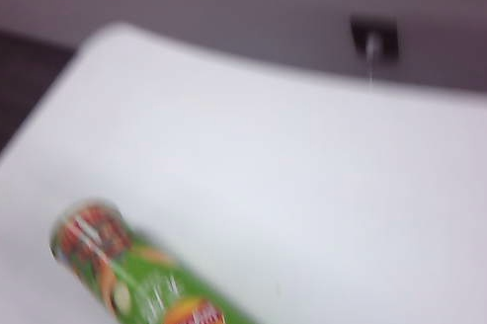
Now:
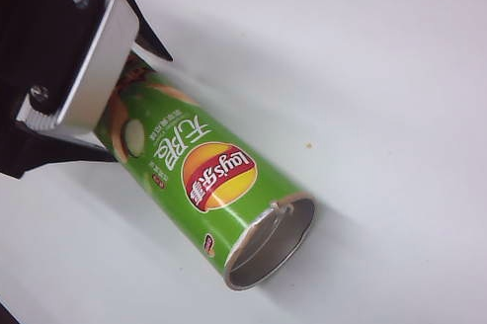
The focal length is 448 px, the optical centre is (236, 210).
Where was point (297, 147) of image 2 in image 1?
[264, 294]
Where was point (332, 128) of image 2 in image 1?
[292, 279]
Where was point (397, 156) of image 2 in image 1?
[344, 305]
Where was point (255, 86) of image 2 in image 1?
[228, 241]
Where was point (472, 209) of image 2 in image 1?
out of view
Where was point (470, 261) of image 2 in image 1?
out of view
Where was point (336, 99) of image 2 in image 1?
[294, 255]
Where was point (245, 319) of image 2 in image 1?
out of view
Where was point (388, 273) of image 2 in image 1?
out of view
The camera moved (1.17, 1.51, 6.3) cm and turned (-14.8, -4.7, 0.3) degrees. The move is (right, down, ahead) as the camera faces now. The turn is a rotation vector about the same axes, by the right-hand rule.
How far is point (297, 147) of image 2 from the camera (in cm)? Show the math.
Same point in image 1: (264, 294)
Lens distortion: small
Without the rotation = (264, 294) rotated by (14.8, 4.7, -0.3) degrees = (301, 177)
Disparity in y = 177 − 147 = 30 px
Pixels from centre = 177 − 210 = -33 px
Depth = (focal length × move down − pixels from centre × move ahead) ÷ disparity = (448 × 1.51 − (-33) × 6.3) ÷ 30 = (676.48 − (-207.9)) ÷ 30 = 884.38 ÷ 30 = 29.5 cm
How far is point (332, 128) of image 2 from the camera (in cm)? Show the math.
Same point in image 1: (292, 279)
Lens distortion: small
Without the rotation = (292, 279) rotated by (14.8, 4.7, -0.3) degrees = (330, 162)
Disparity in y = 162 − 128 = 34 px
Pixels from centre = 162 − 210 = -48 px
Depth = (focal length × move down − pixels from centre × move ahead) ÷ disparity = (448 × 1.51 − (-48) × 6.3) ÷ 34 = (676.48 − (-302.4)) ÷ 34 = 978.88 ÷ 34 = 28.8 cm
